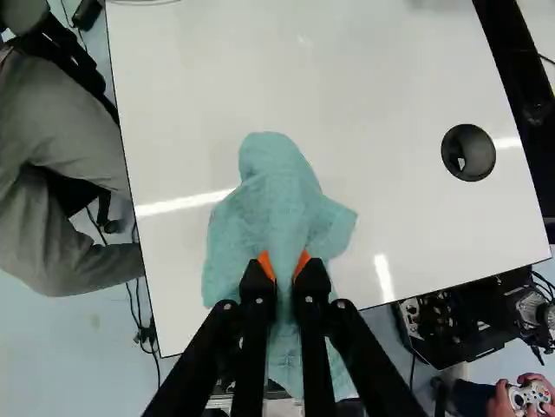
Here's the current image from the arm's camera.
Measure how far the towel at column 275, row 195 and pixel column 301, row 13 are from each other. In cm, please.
33.8 centimeters
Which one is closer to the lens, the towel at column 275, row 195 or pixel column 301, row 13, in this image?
the towel at column 275, row 195
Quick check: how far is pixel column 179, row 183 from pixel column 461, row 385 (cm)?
142.6 centimeters
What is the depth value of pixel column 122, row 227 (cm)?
103.7 centimeters
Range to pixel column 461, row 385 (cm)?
92.7 centimeters
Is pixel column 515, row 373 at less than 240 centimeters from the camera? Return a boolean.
true
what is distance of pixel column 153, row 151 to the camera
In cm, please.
29.1 centimeters
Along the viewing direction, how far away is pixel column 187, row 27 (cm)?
30.4 centimeters
